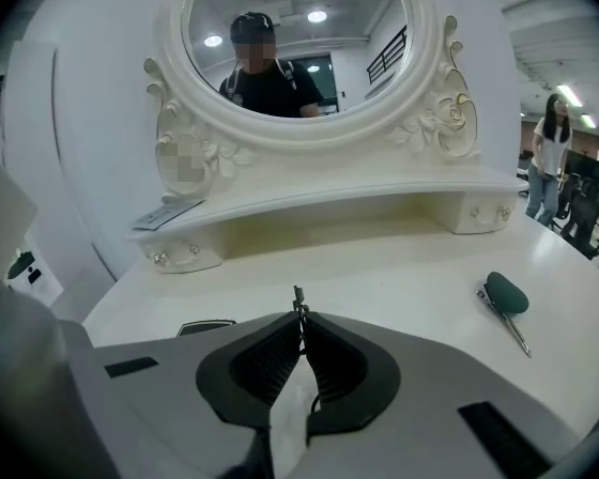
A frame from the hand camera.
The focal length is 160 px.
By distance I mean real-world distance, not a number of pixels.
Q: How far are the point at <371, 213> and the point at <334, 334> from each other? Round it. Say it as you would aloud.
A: Eleven inches.
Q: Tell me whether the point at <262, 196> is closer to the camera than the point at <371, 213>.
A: Yes.
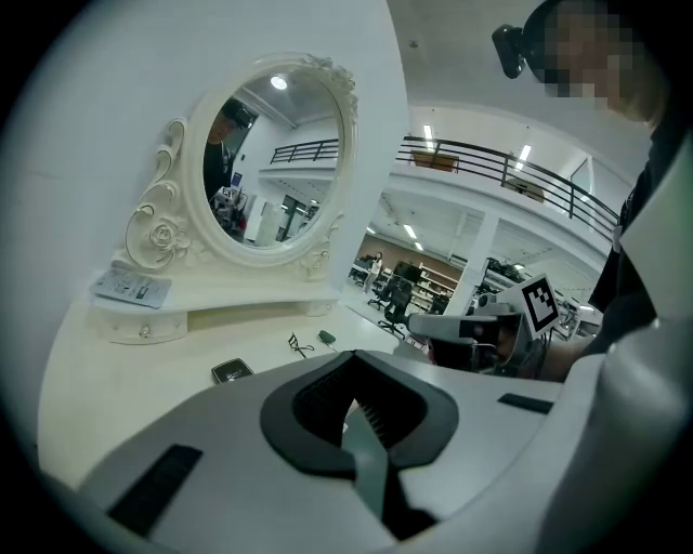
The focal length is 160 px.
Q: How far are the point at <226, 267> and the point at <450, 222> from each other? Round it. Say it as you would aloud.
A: One hundred fifty-three inches.
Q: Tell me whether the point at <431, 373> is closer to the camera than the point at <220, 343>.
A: Yes.
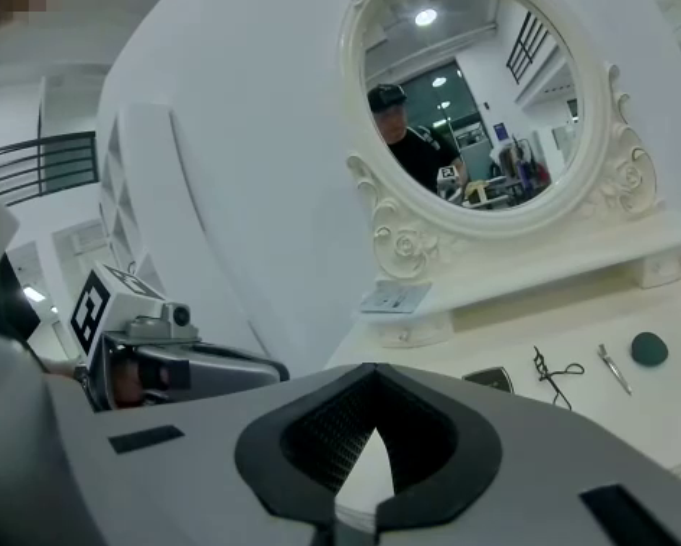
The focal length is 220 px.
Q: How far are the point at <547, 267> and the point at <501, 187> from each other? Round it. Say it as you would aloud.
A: Eight inches.
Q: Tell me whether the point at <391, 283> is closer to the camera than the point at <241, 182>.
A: Yes.
